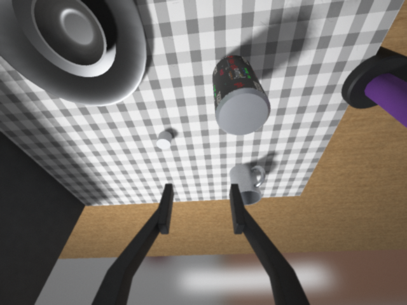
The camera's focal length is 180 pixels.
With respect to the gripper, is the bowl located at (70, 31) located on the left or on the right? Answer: left
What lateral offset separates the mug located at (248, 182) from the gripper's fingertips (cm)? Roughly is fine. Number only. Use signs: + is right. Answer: 11
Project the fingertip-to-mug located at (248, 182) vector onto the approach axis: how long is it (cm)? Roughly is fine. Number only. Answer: 18
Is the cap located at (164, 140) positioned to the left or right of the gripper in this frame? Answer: left
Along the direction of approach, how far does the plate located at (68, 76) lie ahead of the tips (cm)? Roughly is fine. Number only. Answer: 22
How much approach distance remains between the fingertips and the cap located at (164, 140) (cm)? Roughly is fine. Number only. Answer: 20
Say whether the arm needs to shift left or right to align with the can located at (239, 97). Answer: right
